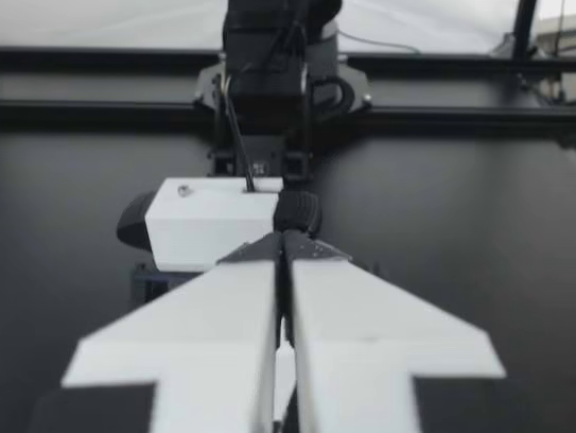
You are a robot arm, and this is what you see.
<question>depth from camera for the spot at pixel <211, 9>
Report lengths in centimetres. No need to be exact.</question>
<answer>103 centimetres</answer>
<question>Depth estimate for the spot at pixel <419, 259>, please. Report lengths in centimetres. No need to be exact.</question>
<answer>56 centimetres</answer>
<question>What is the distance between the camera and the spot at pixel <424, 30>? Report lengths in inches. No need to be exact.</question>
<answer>39 inches</answer>
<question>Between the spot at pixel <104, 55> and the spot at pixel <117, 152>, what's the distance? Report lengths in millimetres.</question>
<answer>250 millimetres</answer>
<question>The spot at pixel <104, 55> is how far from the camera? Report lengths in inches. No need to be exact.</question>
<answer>35 inches</answer>
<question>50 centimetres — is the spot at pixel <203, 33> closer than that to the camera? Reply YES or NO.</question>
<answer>NO</answer>
